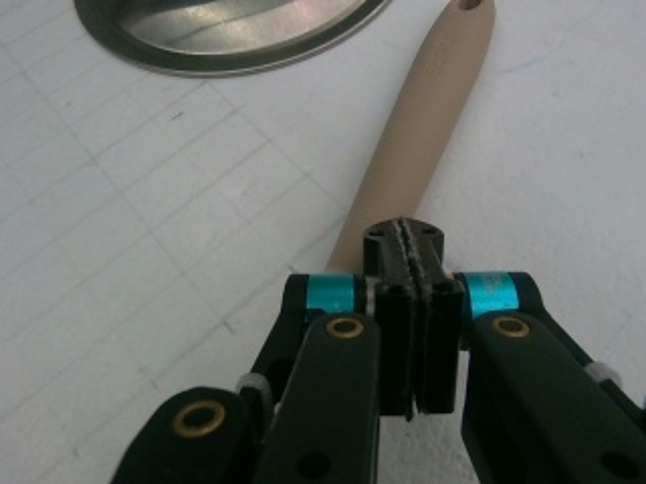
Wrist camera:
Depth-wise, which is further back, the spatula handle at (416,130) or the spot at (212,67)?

spot at (212,67)

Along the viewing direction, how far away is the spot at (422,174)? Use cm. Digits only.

11.7

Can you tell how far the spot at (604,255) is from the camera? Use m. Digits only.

0.116

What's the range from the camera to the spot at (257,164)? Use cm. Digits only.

14.5

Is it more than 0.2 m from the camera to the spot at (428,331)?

No

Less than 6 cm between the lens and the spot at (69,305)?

No

